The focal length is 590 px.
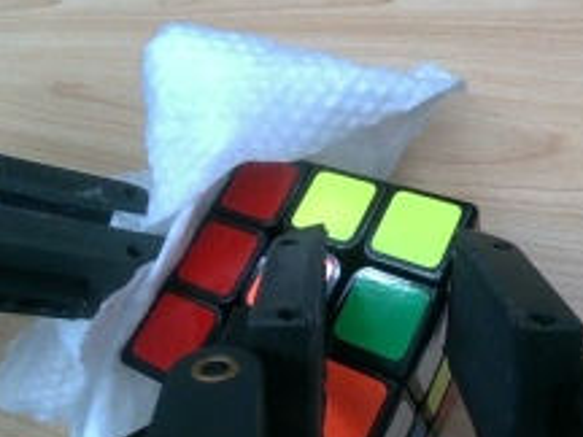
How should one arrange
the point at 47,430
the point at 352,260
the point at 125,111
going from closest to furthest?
the point at 352,260, the point at 47,430, the point at 125,111

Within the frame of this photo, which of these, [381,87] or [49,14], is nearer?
[381,87]

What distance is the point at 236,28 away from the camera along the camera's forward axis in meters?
0.253

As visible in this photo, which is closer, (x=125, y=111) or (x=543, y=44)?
(x=543, y=44)

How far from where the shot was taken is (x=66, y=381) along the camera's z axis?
14.2 centimetres

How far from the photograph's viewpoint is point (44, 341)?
14.5 centimetres

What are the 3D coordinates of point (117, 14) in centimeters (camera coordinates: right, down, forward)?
(-8.1, -9.5, 28.7)

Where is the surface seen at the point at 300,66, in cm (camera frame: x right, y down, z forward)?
(0.2, -3.1, 12.3)

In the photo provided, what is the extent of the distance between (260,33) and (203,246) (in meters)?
0.160

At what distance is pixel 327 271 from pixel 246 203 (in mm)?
23

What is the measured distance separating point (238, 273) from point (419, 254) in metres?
0.031

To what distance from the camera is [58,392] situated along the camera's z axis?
0.143 metres

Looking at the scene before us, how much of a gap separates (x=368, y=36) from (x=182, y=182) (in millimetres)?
133

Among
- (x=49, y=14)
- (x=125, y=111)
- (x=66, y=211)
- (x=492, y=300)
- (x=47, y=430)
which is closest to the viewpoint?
(x=492, y=300)

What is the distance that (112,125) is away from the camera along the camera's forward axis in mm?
247

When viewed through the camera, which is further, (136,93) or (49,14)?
(49,14)

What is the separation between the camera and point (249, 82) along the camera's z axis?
121mm

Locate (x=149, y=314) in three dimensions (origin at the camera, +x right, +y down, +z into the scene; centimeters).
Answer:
(-2.5, 1.7, 10.4)

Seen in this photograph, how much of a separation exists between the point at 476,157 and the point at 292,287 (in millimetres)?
122

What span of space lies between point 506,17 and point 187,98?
0.451 feet

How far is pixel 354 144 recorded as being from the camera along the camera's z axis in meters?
0.126

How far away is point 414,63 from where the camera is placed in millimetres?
211

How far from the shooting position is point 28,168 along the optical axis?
0.393 ft
